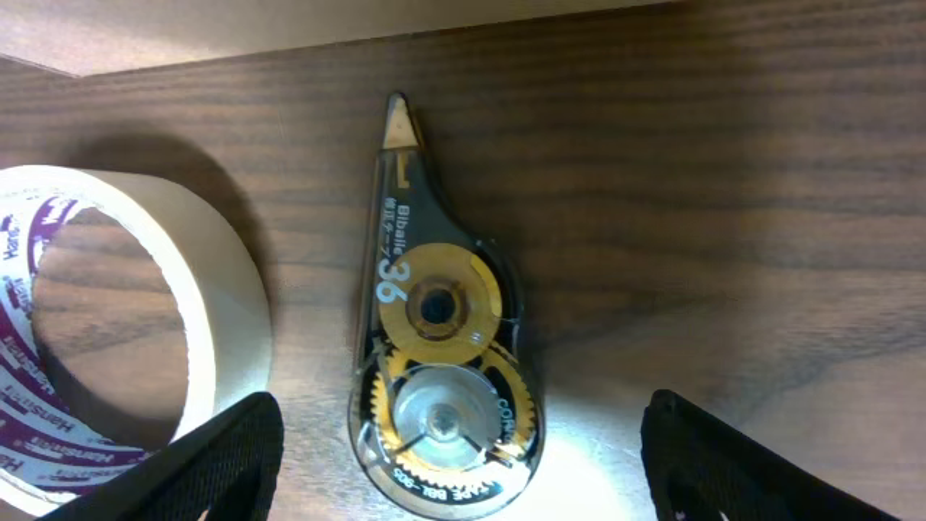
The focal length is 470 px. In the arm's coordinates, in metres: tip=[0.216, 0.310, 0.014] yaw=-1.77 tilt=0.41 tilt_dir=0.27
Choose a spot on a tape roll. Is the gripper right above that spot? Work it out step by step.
Tape roll: at (60, 460)
Going straight down, the gripper lands at: (467, 410)
Offset right in the image ≈ -0.115 m
Offset up in the image ≈ -0.024 m
Image right, in the arm's axes = (cos(yaw), sin(yaw)) = (cos(-1.77), sin(-1.77)) = (-0.198, -0.980)
Image up, in the arm's axes = (-sin(yaw), cos(yaw)) = (0.980, -0.198)
Move = offset right × image right + offset up × image up = -0.115 × (-0.198, -0.980) + (-0.024) × (0.980, -0.198) = (-0.001, 0.117) m
New position = tip + move = (0.216, 0.310) + (-0.001, 0.117) = (0.215, 0.427) m
Distance to move = √((-0.001)² + 0.117²) = 0.117 m
Lined up (within 0.02 m)? 0.117 ≥ 0.02, so no
